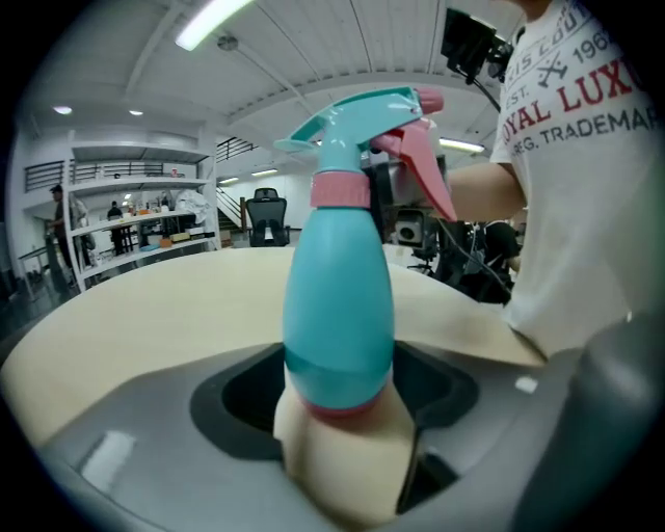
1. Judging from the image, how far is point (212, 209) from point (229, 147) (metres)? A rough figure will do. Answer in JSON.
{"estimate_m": 4.89}
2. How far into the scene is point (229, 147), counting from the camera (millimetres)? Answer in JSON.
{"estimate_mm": 4359}
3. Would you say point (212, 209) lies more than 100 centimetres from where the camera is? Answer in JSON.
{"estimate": true}
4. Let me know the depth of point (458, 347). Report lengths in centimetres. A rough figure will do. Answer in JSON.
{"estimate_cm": 16}
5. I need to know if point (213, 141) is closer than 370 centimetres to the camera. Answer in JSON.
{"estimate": true}
